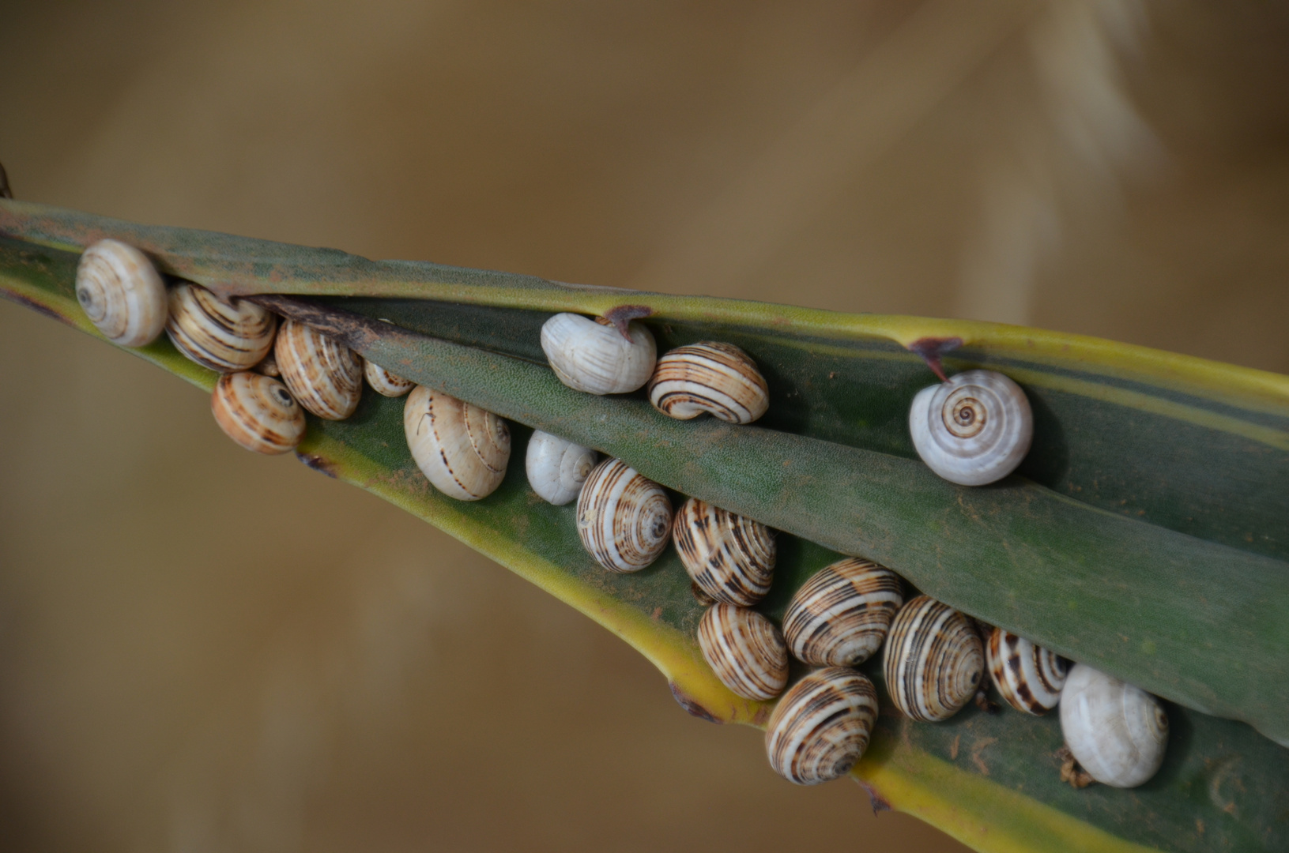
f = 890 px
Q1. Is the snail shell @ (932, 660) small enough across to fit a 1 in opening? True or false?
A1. true

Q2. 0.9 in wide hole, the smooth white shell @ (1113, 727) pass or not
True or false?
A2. true

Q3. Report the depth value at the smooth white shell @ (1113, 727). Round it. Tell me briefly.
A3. The camera sees the smooth white shell @ (1113, 727) at a depth of 4 in.

